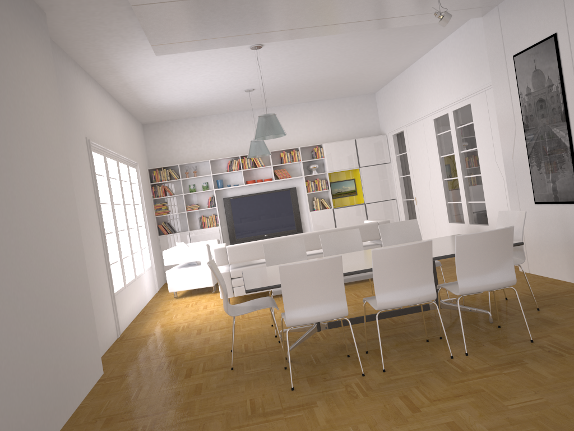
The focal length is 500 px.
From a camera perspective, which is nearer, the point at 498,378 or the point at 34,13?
the point at 498,378

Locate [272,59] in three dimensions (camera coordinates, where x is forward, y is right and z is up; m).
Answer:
(7.49, -0.22, 2.20)

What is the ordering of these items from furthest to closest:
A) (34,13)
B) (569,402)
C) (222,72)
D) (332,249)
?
1. (222,72)
2. (332,249)
3. (34,13)
4. (569,402)

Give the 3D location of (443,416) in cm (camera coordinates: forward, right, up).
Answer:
(291, 91, -124)

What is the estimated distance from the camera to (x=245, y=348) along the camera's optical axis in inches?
192

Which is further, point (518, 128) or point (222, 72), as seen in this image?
point (222, 72)

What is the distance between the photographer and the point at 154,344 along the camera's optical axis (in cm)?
559

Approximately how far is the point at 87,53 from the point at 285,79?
3.78 metres

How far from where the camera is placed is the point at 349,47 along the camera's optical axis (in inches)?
295

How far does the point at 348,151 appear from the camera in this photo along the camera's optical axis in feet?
36.6

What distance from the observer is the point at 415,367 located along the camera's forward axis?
3733mm

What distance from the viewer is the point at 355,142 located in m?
11.2

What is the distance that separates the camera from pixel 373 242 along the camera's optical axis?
25.7ft

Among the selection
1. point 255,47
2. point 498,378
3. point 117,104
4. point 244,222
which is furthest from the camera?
point 244,222

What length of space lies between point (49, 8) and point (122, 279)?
146 inches

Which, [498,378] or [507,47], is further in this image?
[507,47]

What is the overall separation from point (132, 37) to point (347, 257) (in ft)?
11.5

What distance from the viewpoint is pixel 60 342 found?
3837 millimetres

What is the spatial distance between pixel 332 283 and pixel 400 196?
25.1 ft

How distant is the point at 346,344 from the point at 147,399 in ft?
5.44

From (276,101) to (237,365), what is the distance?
24.2 ft

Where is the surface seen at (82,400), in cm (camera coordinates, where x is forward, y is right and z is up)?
(412, -169, -162)

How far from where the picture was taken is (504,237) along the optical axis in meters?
3.80
